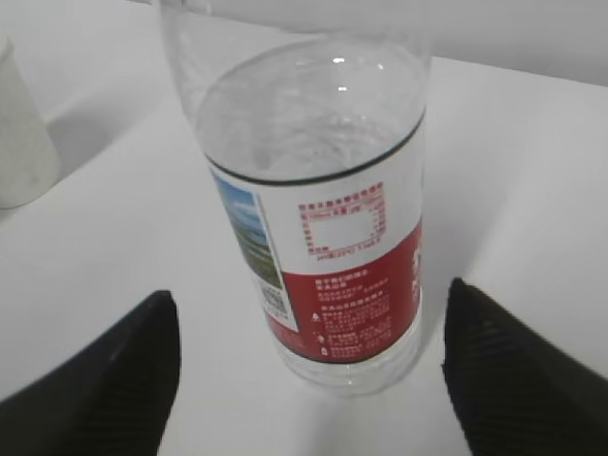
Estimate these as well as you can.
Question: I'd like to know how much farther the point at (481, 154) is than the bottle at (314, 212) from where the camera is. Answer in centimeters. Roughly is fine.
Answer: 17 centimetres.

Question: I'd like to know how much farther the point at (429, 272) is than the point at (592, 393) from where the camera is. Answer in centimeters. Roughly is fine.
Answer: 17 centimetres.

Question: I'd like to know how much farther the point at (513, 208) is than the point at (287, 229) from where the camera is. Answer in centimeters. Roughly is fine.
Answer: 13 centimetres.

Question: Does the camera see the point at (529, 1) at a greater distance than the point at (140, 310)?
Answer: Yes.

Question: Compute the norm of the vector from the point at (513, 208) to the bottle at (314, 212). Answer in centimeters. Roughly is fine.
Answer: 17 centimetres.

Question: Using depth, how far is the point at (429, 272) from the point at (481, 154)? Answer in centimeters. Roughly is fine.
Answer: 9 centimetres.

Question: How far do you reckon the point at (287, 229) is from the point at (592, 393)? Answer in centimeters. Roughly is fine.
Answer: 8 centimetres.

